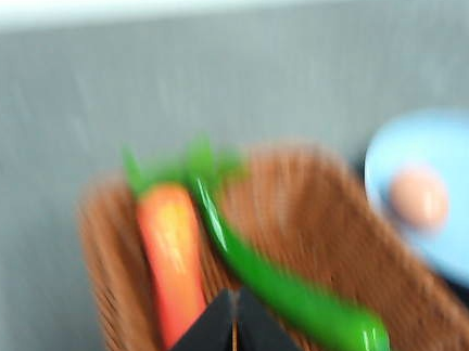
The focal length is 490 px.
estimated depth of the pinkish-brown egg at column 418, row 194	0.405 metres
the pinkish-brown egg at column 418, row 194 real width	0.045 metres
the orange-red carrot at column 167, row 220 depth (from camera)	0.311 metres
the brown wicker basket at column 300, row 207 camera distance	0.392 metres
